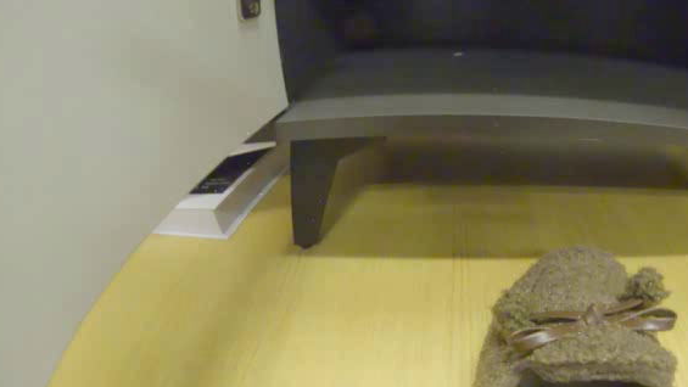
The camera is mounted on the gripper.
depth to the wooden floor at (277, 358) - 23cm.
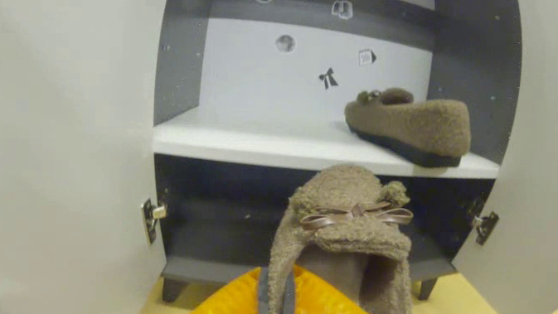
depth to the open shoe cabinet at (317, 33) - 46cm.
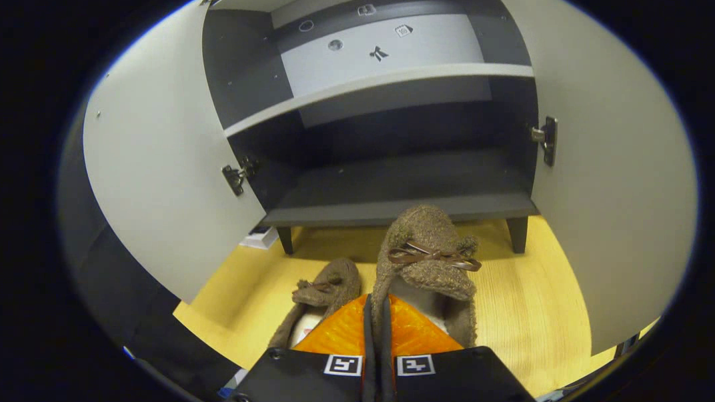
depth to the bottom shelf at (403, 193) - 33cm.
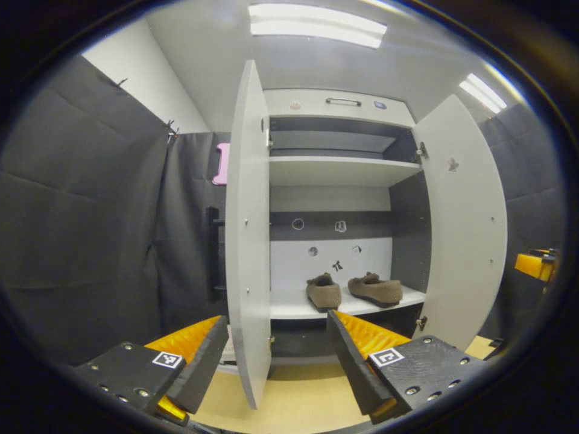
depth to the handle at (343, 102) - 55cm.
